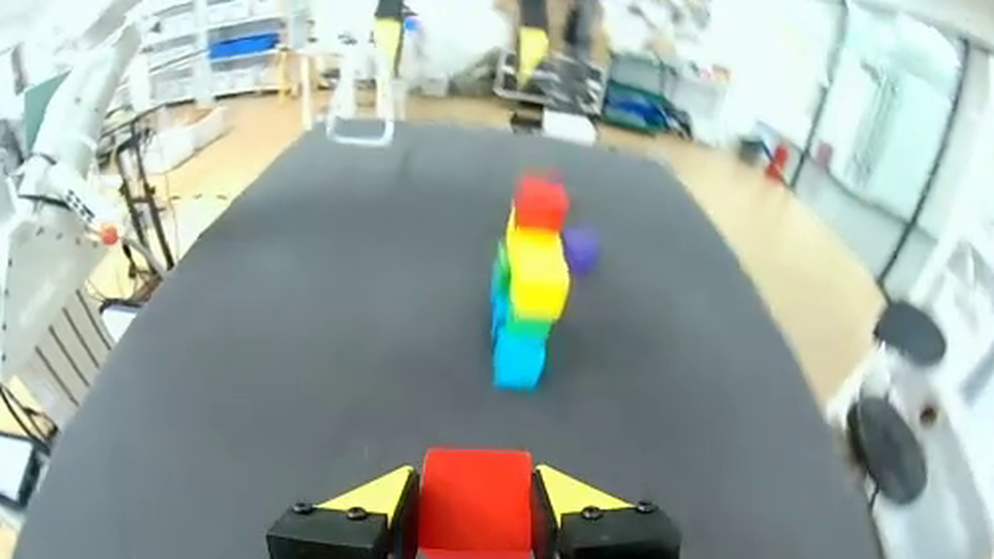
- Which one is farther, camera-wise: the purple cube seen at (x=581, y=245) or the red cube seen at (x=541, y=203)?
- The purple cube.
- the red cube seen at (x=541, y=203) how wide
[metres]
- 0.037 m.
